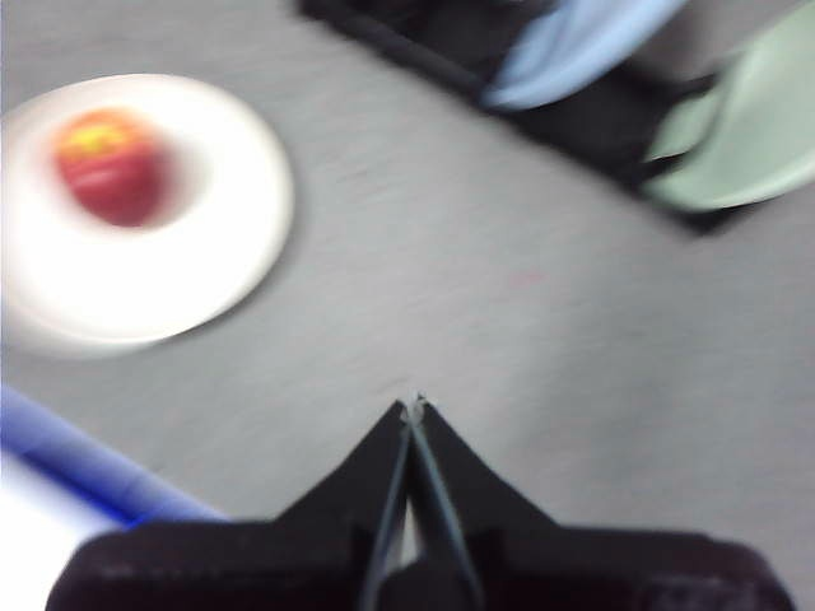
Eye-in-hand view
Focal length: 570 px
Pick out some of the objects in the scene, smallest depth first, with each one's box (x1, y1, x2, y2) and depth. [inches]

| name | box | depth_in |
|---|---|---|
| red and yellow apple | [53, 108, 168, 227] | 13.5 |
| white plate | [3, 74, 293, 353] | 15.1 |
| green plate | [644, 1, 815, 213] | 17.4 |

